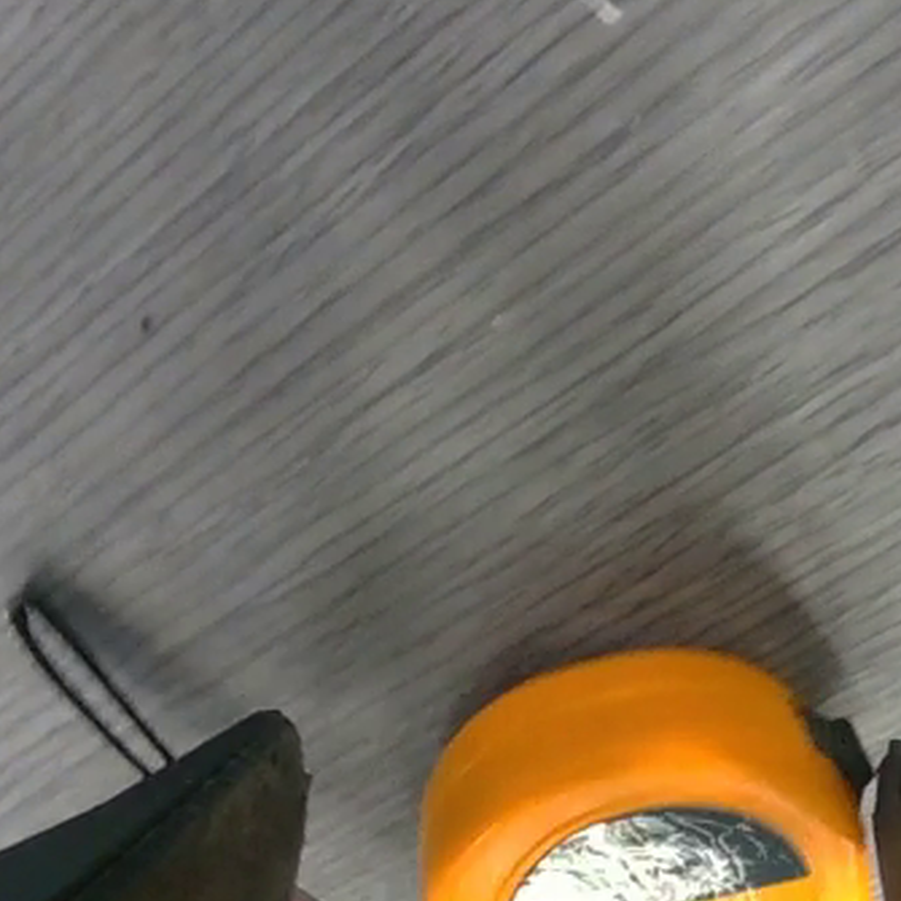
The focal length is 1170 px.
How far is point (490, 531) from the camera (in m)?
0.142
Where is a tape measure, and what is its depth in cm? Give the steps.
Pixel: (646, 864)
Edge pixels: (422, 884), (858, 820)
Apparent size = sqrt((858 - 422)^2 + (884 - 820)^2) = 441 px
Actual size ≈ 5.4 cm
Depth = focal length * actual size / apparent size = 1170 * 5.4 / 441 = 14.3 cm
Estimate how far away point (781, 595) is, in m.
0.149
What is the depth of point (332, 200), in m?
0.118
